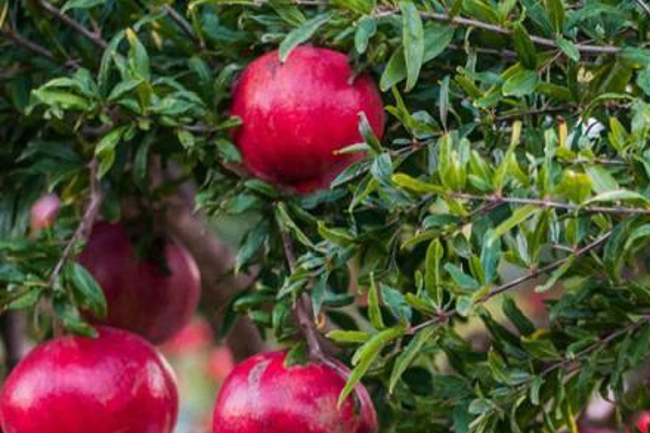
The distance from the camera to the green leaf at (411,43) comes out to 1.169 meters.
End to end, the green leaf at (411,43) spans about 0.043 meters.
